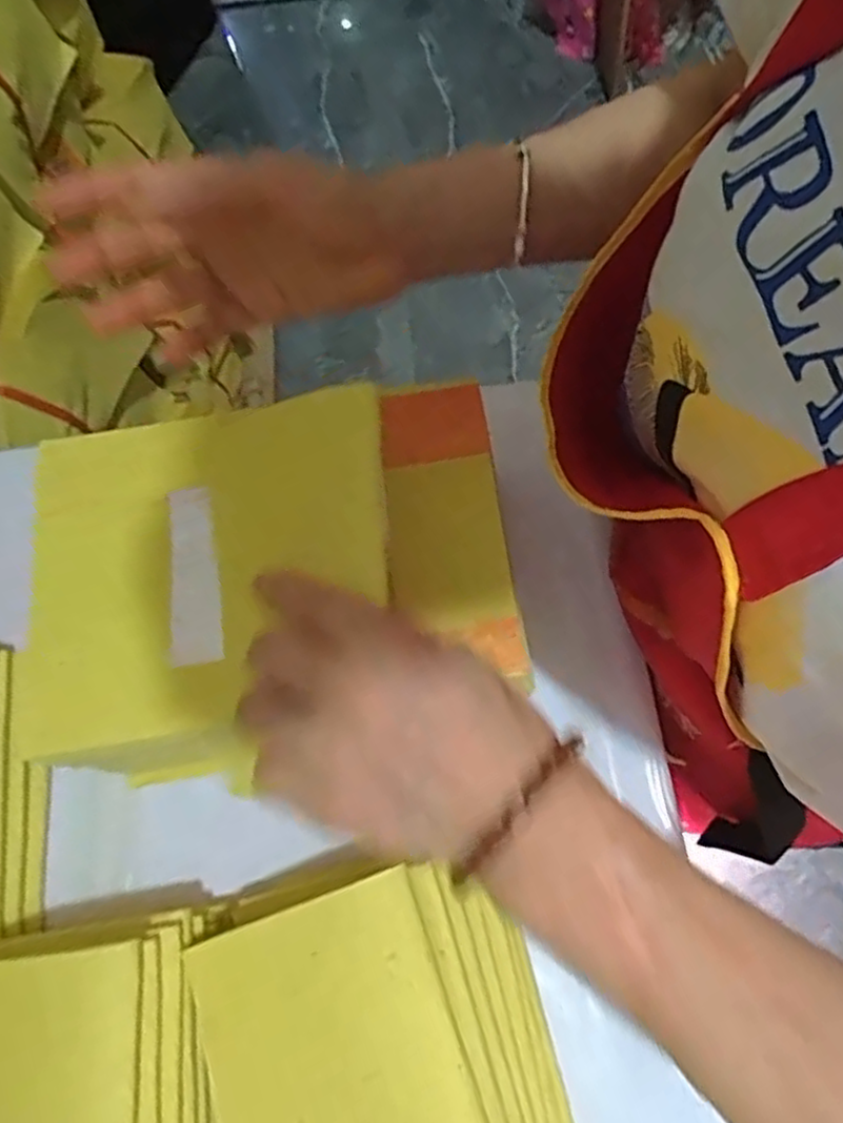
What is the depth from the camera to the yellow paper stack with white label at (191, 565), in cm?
35.1
